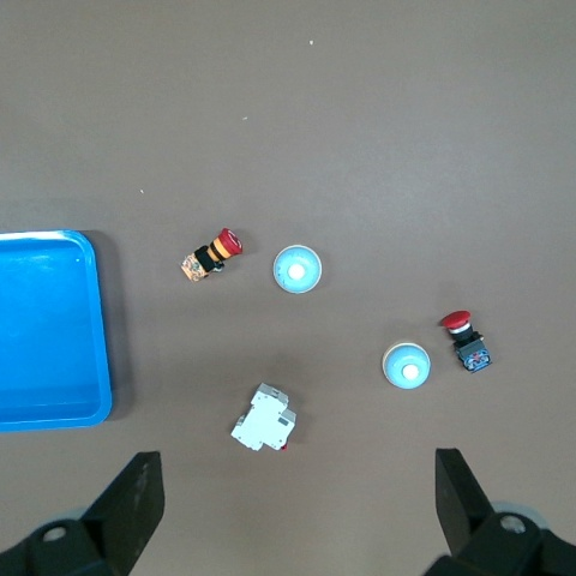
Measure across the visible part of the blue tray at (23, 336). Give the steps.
Physical span ≈ 25.8 cm
Edge pixels: (15, 234), (27, 428)
Span in pixels = √((27 - 15)² + (428 - 234)²) = 194 px
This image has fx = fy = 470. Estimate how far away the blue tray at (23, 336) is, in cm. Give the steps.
Depth = focal length × physical span / span in pixels = 470 × 25.8 / 194 = 62.5 cm
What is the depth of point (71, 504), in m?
0.665
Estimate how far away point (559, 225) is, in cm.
62.3
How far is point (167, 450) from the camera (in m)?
0.657
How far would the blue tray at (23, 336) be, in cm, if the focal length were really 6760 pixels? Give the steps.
Depth = focal length × physical span / span in pixels = 6760 × 25.8 / 194 = 899.0 cm
